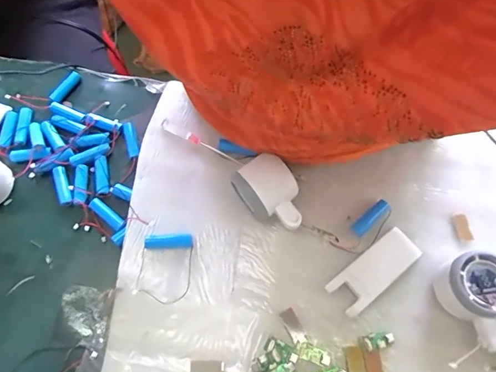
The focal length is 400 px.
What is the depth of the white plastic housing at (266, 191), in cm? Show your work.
Opposite edges: (249, 160), (296, 228)
True span: about 8.8 cm
Span in the image = sqrt((296 - 249)^2 + (228 - 160)^2) = 83 px
Depth = focal length * true span / span in the image = 400 * 8.8 / 83 = 42.4 cm
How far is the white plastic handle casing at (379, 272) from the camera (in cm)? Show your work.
Opposite edges: (345, 313), (418, 248)
True span: about 10.0 cm
Span in the image = sqrt((418 - 345)^2 + (313 - 248)^2) = 98 px
Depth = focal length * true span / span in the image = 400 * 10.0 / 98 = 40.8 cm
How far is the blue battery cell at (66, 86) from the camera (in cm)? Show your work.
Opposite edges: (79, 73), (51, 102)
True span: about 5.3 cm
Span in the image = sqrt((79 - 51)^2 + (102 - 73)^2) = 40 px
Depth = focal length * true span / span in the image = 400 * 5.3 / 40 = 53.0 cm
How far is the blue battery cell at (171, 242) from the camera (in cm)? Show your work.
Opposite edges: (143, 241), (193, 240)
True span: about 5.3 cm
Span in the image = sqrt((193 - 143)^2 + (241 - 240)^2) = 50 px
Depth = focal length * true span / span in the image = 400 * 5.3 / 50 = 42.4 cm
